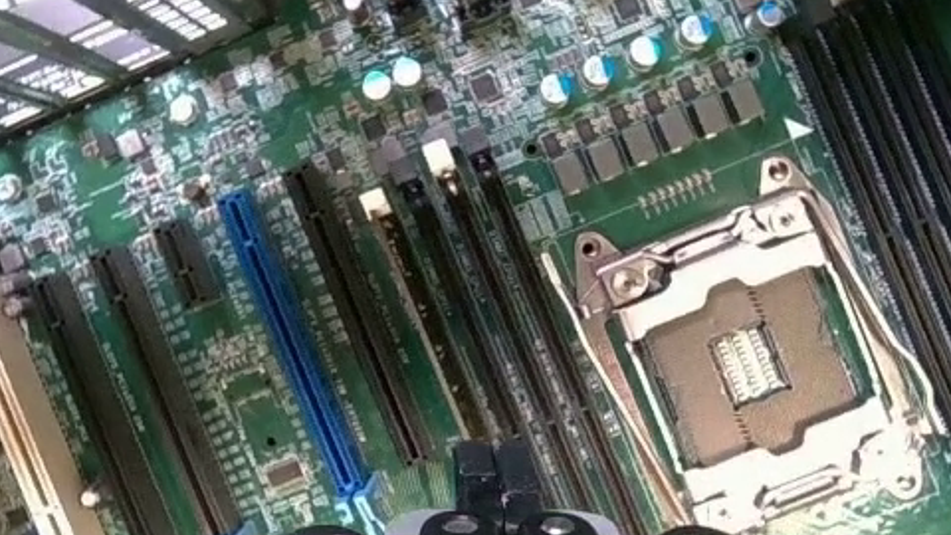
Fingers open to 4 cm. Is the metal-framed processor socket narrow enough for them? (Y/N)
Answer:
N
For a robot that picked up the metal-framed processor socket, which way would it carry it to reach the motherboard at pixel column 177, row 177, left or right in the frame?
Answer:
left
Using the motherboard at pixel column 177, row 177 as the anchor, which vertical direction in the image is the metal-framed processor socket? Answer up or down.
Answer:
down
